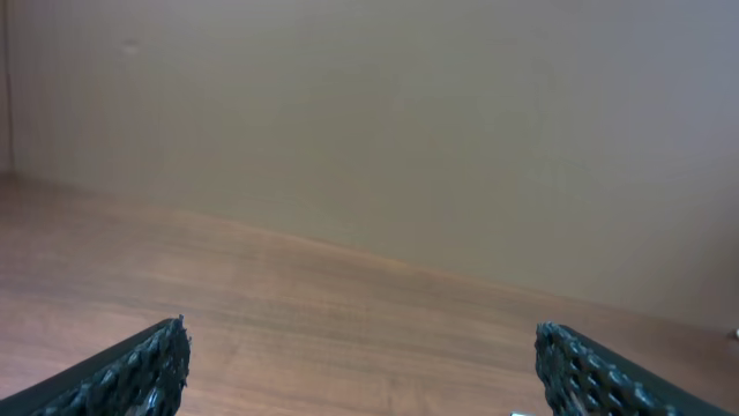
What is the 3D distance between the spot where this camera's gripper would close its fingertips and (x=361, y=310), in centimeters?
42.0

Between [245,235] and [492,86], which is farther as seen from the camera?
[245,235]

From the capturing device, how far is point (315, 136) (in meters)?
0.595

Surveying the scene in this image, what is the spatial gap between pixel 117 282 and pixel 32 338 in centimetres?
10.2

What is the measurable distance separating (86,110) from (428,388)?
2.104 ft

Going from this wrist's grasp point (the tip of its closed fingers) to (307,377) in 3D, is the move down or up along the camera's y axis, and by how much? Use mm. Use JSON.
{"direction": "down", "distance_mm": 135}

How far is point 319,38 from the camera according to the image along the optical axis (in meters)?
0.543

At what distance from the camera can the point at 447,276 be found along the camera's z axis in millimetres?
657

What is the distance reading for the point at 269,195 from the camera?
630 millimetres

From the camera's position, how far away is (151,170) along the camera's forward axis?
0.613 metres

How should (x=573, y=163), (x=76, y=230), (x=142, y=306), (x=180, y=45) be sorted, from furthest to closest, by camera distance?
1. (x=573, y=163)
2. (x=180, y=45)
3. (x=76, y=230)
4. (x=142, y=306)

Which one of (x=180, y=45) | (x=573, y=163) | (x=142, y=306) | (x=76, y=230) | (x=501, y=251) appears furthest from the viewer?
(x=501, y=251)

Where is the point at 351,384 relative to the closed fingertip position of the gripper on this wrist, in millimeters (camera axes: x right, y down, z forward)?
(-18, 144, 284)

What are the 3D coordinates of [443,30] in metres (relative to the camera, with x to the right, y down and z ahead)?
(0.107, -0.259, 0.540)

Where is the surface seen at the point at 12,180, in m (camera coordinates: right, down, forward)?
(-0.571, -0.045, 0.589)

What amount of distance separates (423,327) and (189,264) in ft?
1.066

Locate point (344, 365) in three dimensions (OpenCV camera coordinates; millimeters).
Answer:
(-28, 168, 401)

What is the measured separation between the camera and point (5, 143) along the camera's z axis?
59.0 cm

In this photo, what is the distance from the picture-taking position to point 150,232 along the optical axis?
55.1 centimetres

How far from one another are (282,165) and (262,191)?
5.7cm

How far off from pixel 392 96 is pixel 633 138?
39.6cm

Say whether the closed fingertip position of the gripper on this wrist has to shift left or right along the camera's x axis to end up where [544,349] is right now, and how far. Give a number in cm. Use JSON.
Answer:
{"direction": "right", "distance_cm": 4.7}

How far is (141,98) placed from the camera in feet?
1.882

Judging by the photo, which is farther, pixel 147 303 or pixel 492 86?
pixel 492 86

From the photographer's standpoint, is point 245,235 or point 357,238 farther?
point 357,238

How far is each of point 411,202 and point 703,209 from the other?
1.671 ft

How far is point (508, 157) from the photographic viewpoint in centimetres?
60.8
